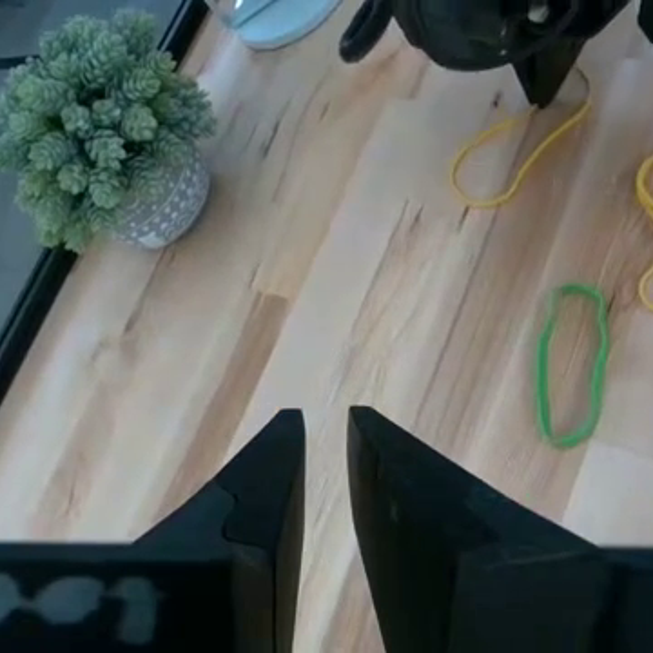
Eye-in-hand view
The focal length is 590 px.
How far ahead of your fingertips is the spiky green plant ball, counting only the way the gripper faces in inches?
10.6 inches.
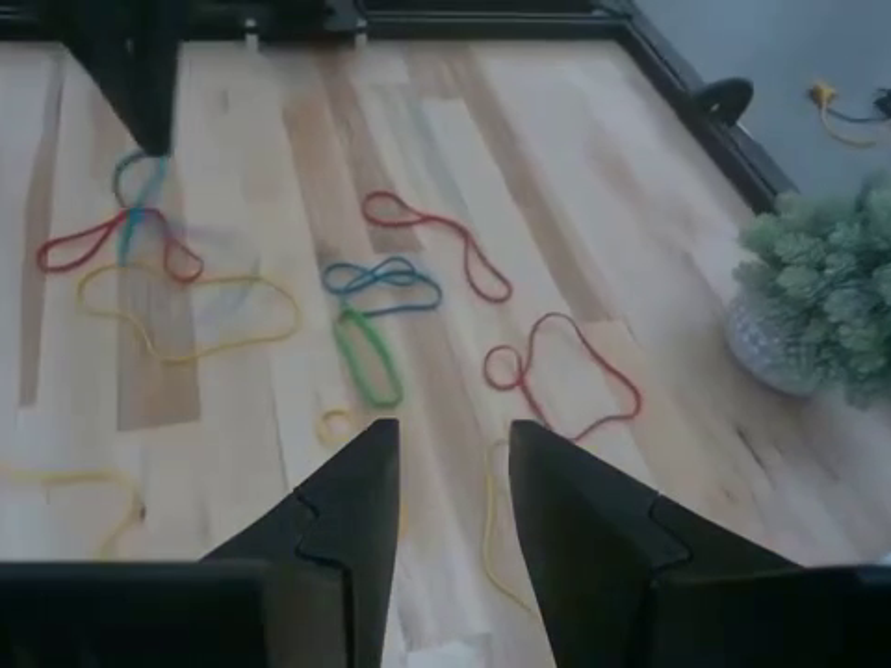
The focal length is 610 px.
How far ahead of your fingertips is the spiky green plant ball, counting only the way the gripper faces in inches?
9.3 inches.
